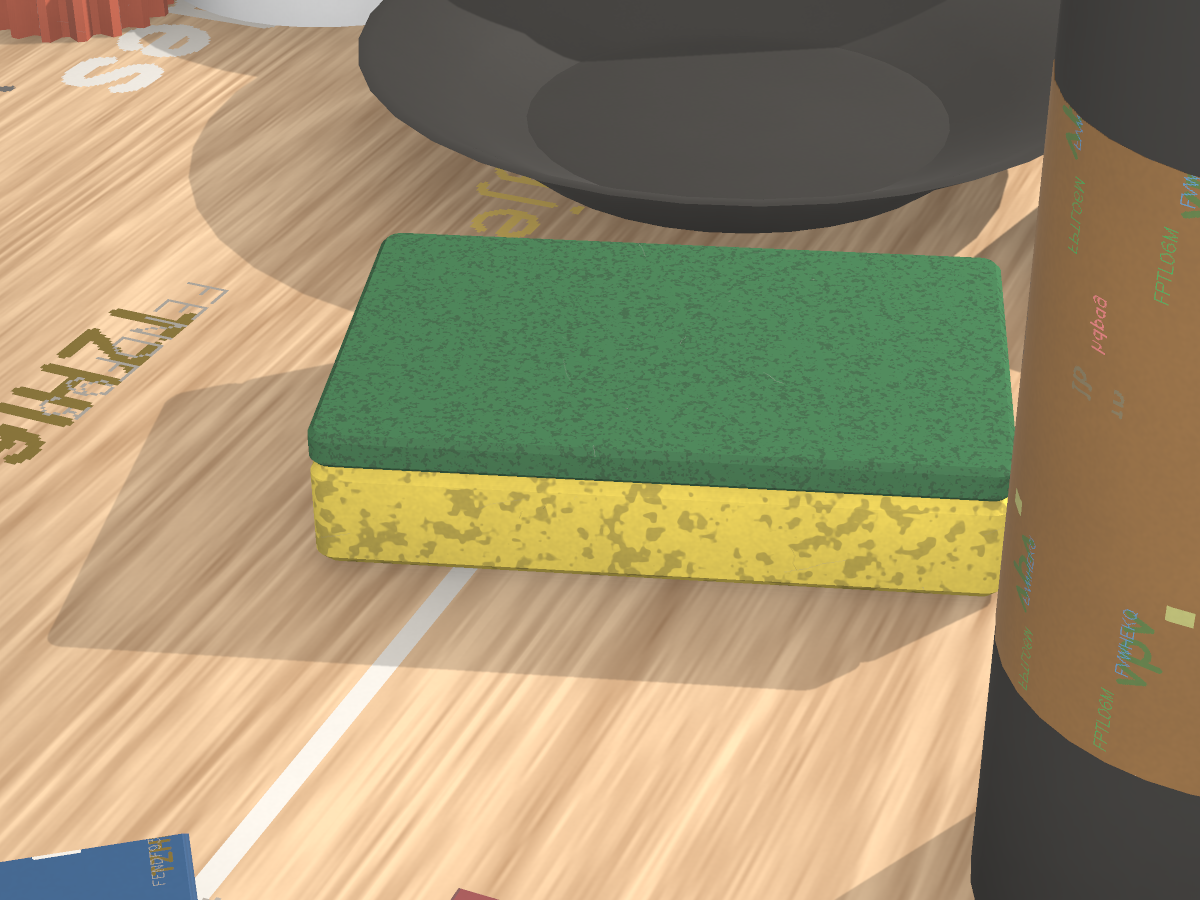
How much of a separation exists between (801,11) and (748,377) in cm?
20.2

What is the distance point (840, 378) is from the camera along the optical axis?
380mm

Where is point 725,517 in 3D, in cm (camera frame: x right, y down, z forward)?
(1.9, 1.0, 36.6)

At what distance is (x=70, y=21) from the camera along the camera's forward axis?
1.854 ft

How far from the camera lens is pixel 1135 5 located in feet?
0.77

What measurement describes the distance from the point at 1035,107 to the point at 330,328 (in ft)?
0.52

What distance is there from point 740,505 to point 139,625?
9.5 cm

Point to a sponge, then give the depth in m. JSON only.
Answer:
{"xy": [671, 414], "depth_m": 0.371}

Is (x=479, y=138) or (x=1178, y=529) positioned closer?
(x=1178, y=529)

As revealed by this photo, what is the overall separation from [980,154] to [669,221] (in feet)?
0.22

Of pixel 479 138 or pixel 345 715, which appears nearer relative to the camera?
pixel 345 715

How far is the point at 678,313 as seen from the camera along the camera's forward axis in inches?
15.71

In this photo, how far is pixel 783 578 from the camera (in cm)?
37.1

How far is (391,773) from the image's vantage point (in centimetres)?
33.5

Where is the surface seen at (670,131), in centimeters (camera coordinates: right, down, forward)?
(1.5, -6.9, 51.1)

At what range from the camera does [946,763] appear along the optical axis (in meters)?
0.34

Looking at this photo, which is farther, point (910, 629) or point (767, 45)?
point (767, 45)

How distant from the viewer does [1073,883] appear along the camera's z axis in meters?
0.29
